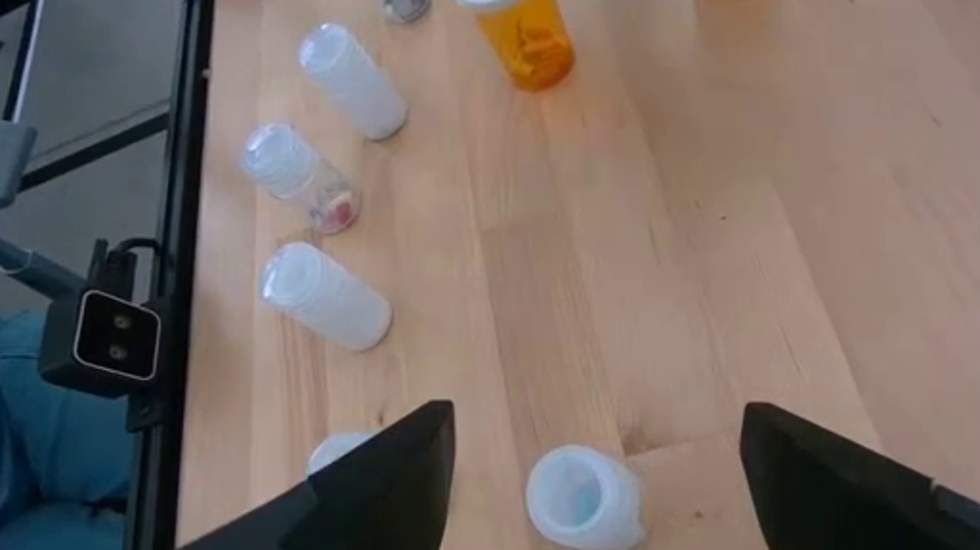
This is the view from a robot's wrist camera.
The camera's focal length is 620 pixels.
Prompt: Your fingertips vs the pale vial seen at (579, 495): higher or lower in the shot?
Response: higher

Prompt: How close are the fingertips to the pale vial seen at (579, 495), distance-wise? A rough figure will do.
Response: 99 millimeters

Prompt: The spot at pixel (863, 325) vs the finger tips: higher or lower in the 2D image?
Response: higher

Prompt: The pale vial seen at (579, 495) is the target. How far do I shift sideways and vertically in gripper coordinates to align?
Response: 1 millimeter left and 68 millimeters down

